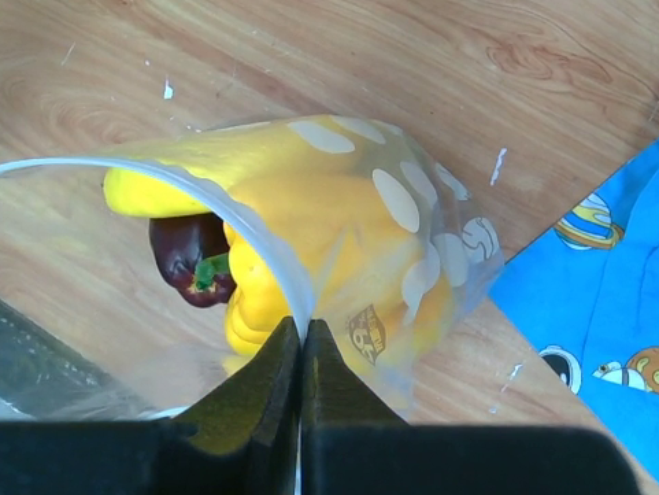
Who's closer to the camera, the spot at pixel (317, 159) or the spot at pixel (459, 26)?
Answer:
The spot at pixel (317, 159).
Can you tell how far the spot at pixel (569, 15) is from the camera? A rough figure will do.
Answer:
0.35 m.
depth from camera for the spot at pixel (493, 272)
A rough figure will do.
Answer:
0.36 m.
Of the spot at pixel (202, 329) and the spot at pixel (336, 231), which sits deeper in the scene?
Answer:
The spot at pixel (202, 329).
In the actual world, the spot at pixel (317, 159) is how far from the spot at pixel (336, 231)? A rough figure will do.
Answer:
0.04 m.
